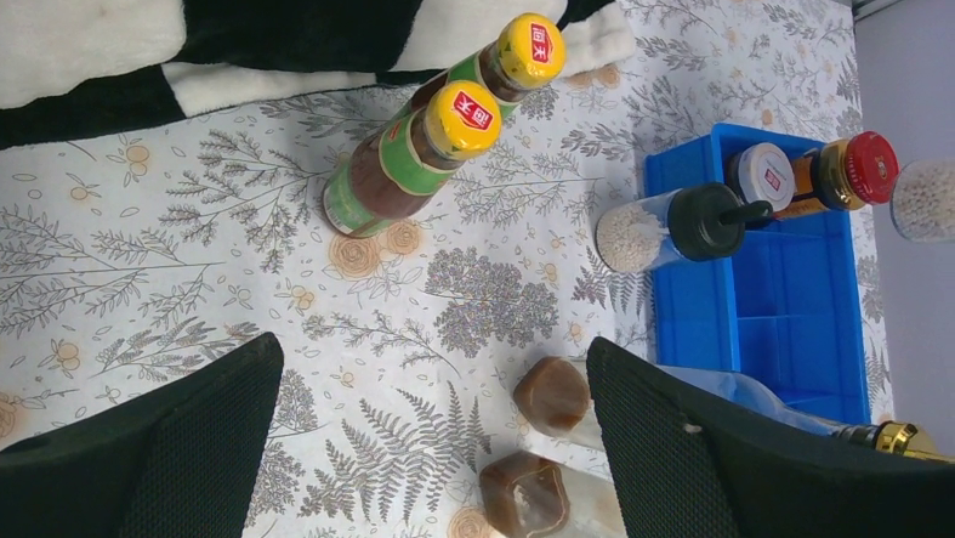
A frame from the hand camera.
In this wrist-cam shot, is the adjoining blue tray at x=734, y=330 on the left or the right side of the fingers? I'm going with right.
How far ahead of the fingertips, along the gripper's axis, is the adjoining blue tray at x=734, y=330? 16.3 cm from the fingertips.
